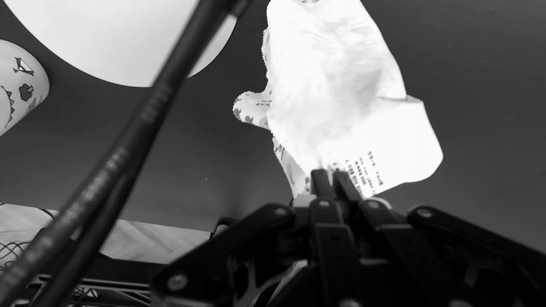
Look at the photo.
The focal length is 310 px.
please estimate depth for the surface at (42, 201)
Roughly 51 cm.
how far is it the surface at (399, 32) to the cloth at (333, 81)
Best guess: 23 cm.
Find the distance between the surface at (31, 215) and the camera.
Its depth is about 164 cm.
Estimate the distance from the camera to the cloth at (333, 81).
18 cm from the camera.
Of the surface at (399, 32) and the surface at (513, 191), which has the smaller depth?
The nearer one is the surface at (399, 32).
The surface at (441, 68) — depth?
I'd estimate 39 cm.
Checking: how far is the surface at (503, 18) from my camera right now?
The camera is 35 cm from the surface at (503, 18).
